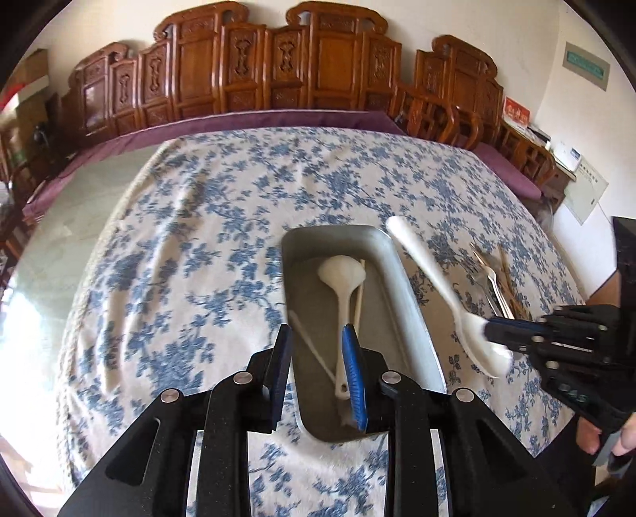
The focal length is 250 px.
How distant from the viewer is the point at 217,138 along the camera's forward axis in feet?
1.689

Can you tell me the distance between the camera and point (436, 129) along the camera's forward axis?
768 millimetres

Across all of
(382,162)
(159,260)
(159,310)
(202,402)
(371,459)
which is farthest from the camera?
(382,162)

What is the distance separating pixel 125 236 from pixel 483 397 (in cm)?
55.0

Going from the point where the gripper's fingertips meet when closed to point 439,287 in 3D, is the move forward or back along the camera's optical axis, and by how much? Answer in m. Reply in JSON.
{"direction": "forward", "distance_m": 0.037}

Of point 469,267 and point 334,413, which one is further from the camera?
point 469,267

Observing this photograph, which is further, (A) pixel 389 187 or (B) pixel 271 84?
(B) pixel 271 84

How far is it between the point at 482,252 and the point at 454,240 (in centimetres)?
5.9

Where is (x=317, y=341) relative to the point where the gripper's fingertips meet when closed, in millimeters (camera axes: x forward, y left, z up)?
(110, 0, -37)

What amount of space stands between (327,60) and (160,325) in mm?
1309

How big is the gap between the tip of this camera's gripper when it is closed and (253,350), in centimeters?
12.5

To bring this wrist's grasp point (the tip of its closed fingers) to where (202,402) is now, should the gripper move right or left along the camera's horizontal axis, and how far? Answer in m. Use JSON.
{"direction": "left", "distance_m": 0.040}

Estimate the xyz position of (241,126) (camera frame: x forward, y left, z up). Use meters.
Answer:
(0.846, 0.312, 0.594)

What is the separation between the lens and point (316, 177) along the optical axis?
0.421m

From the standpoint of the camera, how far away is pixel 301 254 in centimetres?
28.4

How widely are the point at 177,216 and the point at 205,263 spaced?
4.46 inches

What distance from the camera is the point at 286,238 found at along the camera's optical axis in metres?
0.255

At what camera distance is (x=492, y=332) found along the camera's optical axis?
0.490 ft

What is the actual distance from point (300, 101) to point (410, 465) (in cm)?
133.1

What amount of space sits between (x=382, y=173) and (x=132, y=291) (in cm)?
47.8

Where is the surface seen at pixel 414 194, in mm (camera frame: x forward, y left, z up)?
(425, -185, 146)

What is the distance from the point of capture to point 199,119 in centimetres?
92.1

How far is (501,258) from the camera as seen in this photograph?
0.347 metres

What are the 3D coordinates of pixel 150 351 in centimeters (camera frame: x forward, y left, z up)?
(20.9, 18.2, -8.7)

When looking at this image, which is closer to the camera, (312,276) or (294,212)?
(312,276)

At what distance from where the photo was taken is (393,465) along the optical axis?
1.79 inches

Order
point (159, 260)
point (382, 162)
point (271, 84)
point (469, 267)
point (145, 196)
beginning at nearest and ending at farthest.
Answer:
point (159, 260) → point (469, 267) → point (145, 196) → point (382, 162) → point (271, 84)
